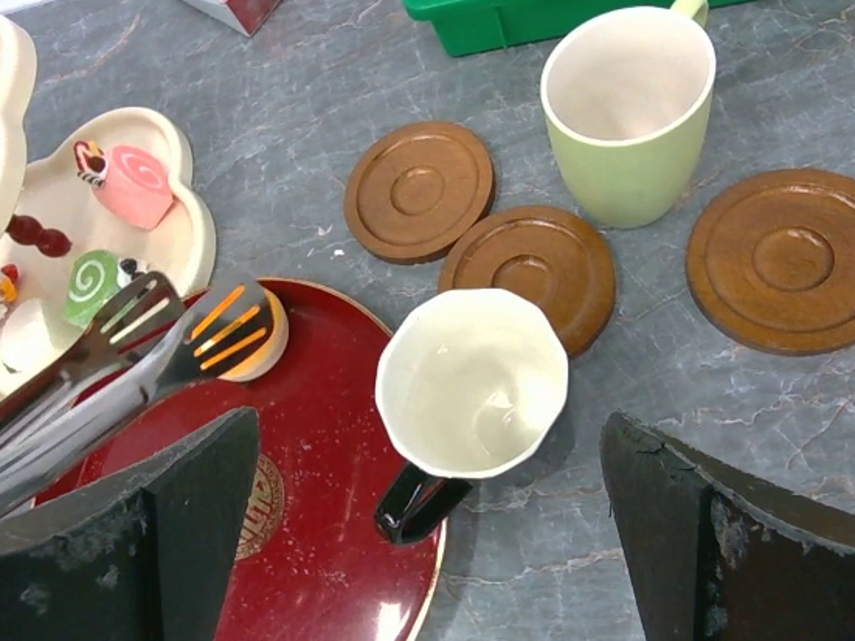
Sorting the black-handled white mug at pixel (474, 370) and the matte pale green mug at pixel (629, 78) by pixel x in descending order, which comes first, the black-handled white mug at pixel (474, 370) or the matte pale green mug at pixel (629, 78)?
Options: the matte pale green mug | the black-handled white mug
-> the matte pale green mug
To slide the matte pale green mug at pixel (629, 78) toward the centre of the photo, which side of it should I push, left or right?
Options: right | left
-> right
